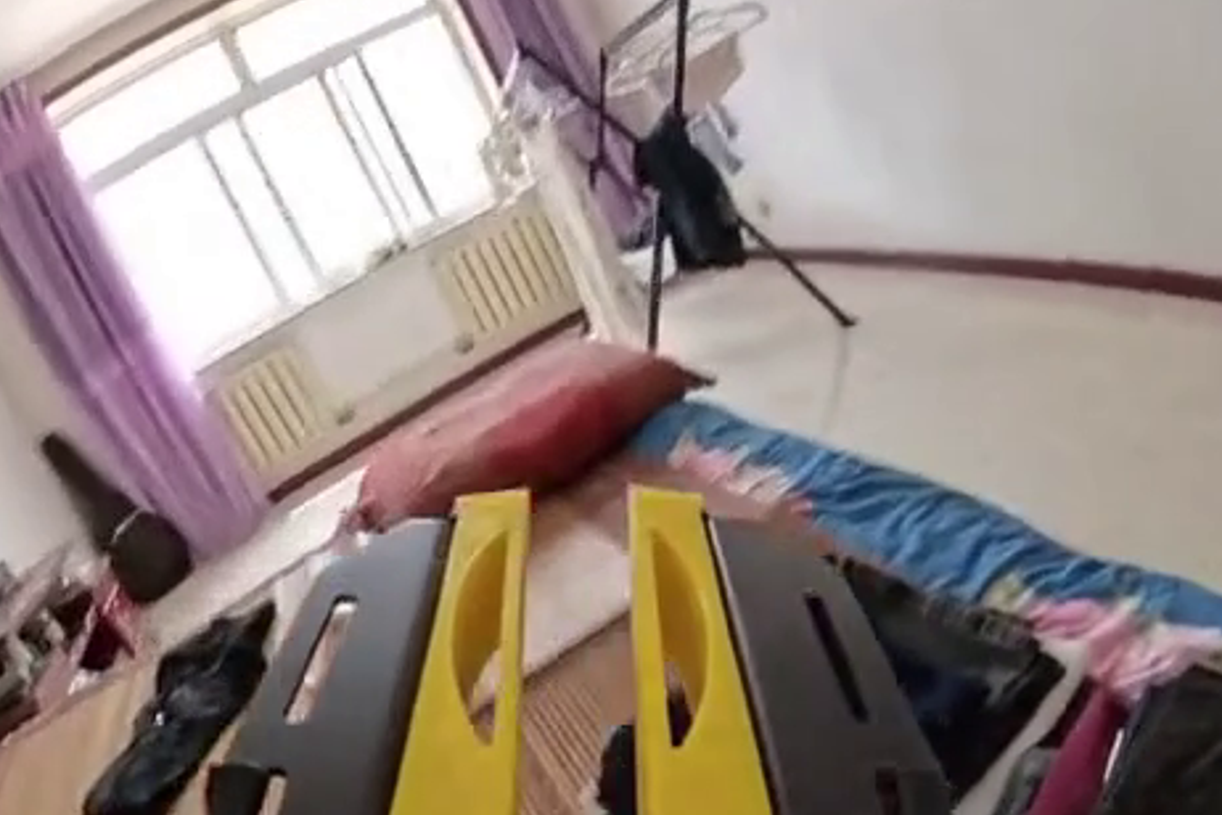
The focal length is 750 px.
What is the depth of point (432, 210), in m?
5.004
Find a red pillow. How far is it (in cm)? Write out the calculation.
Pixel: (554, 414)
Edge pixels: (362, 527), (654, 355)
Span in pixels = √((654 − 362)² + (527 − 355)²) = 339 px
True span ≈ 79.7 cm
Depth = focal length × true span ÷ span in pixels = 750 × 79.7 ÷ 339 = 176.3 cm
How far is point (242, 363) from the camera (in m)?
4.810
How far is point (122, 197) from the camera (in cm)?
424.5
